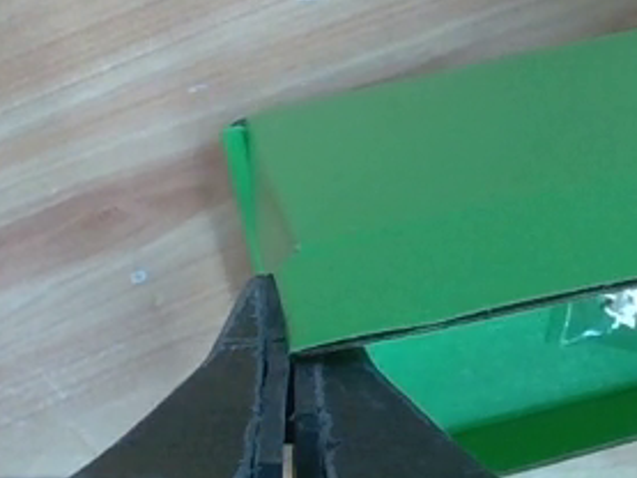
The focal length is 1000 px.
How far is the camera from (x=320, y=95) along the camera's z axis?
22.8cm

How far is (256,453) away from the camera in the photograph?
85 mm

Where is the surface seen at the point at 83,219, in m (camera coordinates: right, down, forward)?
(-0.053, -0.005, 0.225)

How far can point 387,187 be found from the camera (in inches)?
5.62

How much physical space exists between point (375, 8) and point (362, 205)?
105mm

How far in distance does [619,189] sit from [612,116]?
3.6 centimetres

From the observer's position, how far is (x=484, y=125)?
16.5 centimetres

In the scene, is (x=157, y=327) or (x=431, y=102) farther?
(x=157, y=327)

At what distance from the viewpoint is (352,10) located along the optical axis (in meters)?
0.229

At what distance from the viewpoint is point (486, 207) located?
0.124m

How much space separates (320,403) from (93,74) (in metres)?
0.148

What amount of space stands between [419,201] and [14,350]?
4.96 inches

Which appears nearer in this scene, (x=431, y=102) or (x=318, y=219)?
(x=318, y=219)

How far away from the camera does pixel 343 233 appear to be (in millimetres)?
127

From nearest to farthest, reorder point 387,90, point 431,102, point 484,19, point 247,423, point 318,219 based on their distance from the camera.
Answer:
1. point 247,423
2. point 318,219
3. point 431,102
4. point 387,90
5. point 484,19

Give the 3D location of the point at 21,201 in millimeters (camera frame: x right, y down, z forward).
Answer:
(-67, -9, 224)

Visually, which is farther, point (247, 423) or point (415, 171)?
point (415, 171)

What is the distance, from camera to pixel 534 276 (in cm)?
11.9

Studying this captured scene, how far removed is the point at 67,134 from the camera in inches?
8.83

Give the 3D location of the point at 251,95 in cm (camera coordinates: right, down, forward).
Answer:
(-1.5, -3.3, 22.8)

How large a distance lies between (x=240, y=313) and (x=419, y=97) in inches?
3.33

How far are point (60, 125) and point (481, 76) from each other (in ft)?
0.311

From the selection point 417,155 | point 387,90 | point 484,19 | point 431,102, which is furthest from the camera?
point 484,19
